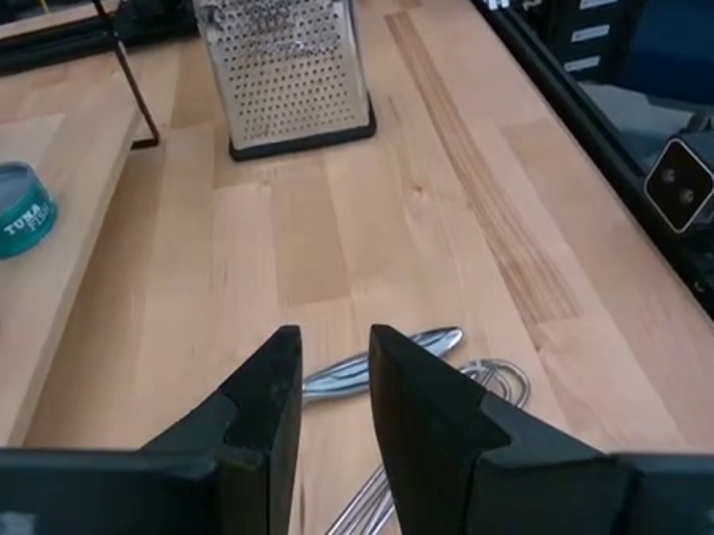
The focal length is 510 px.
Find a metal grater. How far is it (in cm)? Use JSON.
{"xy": [281, 53], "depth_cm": 38.1}
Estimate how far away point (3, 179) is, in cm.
35.8
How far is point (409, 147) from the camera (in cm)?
41.3
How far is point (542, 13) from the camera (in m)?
0.64
